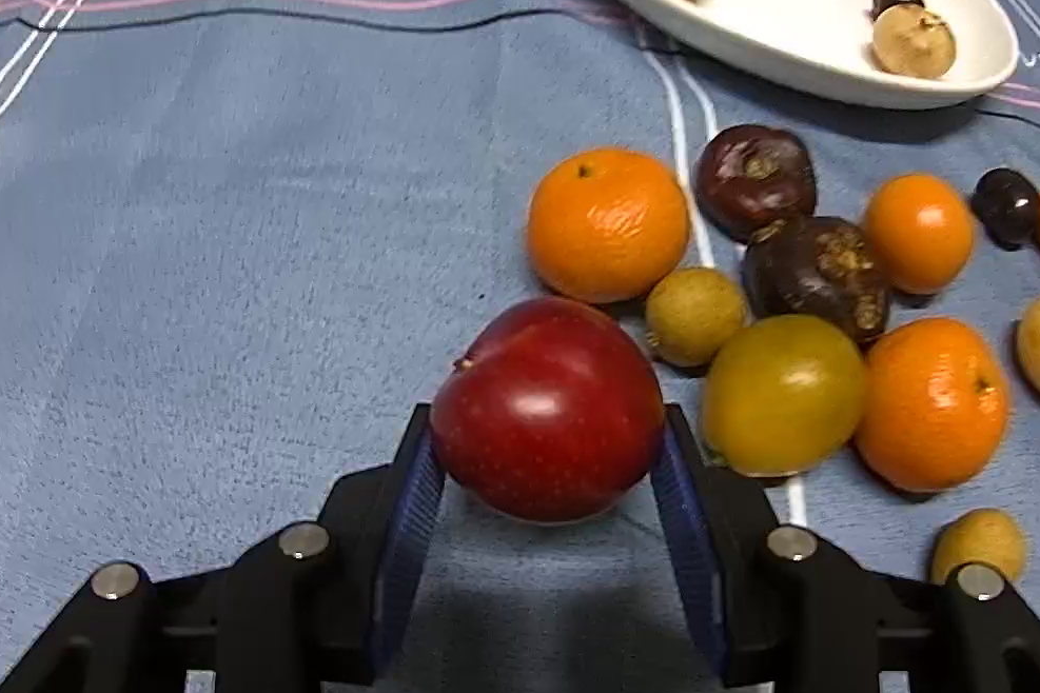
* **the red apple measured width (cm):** 4
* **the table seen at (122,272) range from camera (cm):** 18
